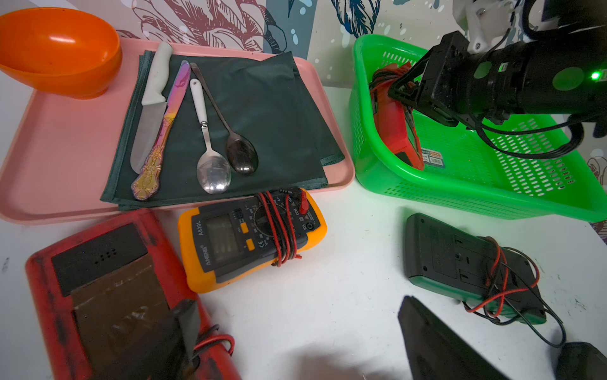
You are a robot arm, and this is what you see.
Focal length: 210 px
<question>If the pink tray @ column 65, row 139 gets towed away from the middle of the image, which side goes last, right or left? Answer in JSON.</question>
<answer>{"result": "right"}</answer>
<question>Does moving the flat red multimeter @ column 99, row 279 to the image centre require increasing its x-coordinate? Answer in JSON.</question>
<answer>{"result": "yes"}</answer>
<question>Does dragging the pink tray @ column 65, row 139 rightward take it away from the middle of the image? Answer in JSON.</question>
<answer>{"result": "no"}</answer>
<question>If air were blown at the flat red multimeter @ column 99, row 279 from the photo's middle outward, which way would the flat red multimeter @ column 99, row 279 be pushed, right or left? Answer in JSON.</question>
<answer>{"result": "left"}</answer>
